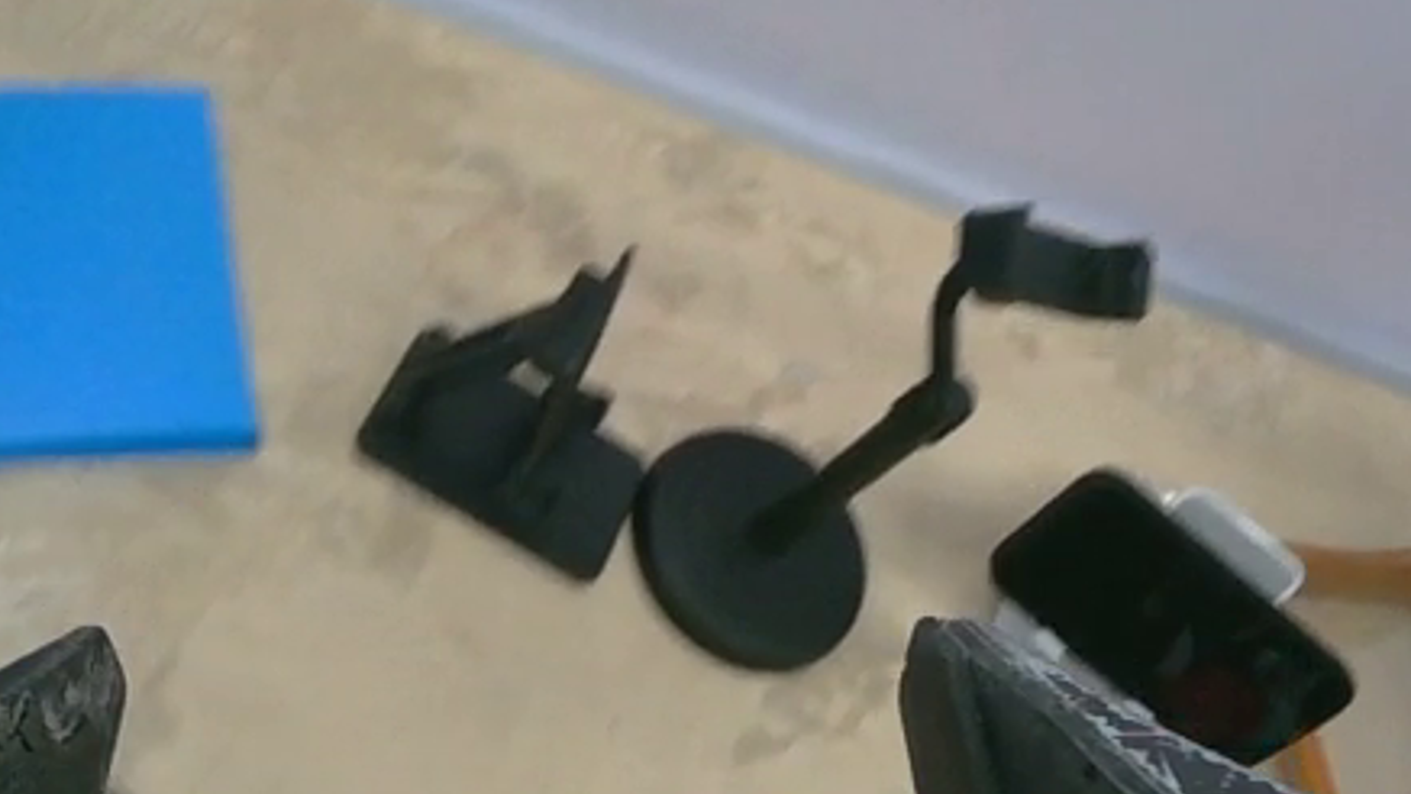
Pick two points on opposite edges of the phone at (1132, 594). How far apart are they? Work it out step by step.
Actual span: about 14.9 cm
Edges: (1039, 514), (1299, 737)
Span in the image = sqrt((1299 - 1039)^2 + (737 - 514)^2) = 343 px
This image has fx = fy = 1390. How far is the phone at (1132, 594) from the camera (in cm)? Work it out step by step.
Depth = focal length * actual span / span in the image = 1390 * 14.9 / 343 = 60.4 cm
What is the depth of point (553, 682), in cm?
54.6
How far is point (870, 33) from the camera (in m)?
0.712
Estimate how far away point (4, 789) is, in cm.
11.9
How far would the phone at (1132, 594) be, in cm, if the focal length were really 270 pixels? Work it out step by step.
Depth = focal length * actual span / span in the image = 270 * 14.9 / 343 = 11.7 cm
